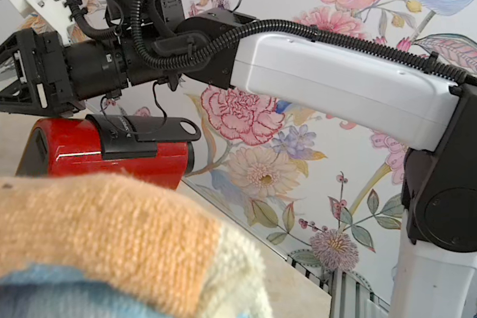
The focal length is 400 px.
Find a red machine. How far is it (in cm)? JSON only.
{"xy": [140, 146], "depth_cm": 45.4}
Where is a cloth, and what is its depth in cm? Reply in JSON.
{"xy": [86, 298], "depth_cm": 7.4}
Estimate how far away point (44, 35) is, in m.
0.370
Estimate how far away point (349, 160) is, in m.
0.710
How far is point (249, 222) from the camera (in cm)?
82.8
